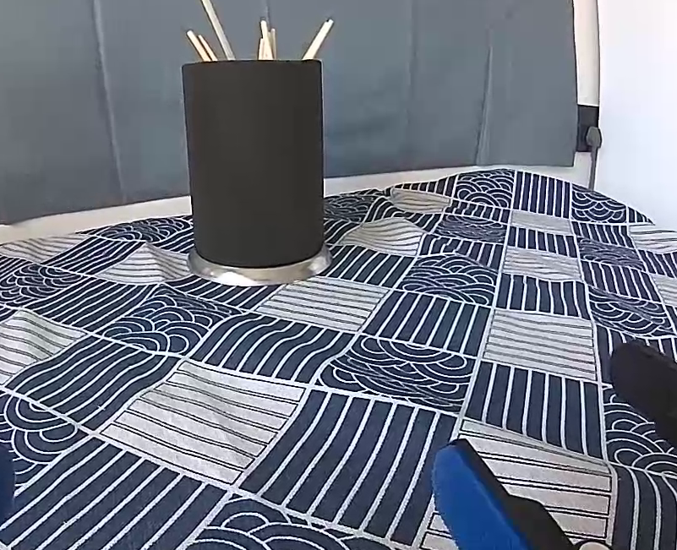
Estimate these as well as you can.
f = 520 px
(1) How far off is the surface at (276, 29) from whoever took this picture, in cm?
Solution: 58.0 cm
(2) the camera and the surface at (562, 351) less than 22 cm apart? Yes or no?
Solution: no
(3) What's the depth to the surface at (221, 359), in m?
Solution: 0.278 m
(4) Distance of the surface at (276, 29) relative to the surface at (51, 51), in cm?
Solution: 26.4 cm
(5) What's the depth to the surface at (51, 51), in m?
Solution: 0.470 m
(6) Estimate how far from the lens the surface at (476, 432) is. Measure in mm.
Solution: 230 mm
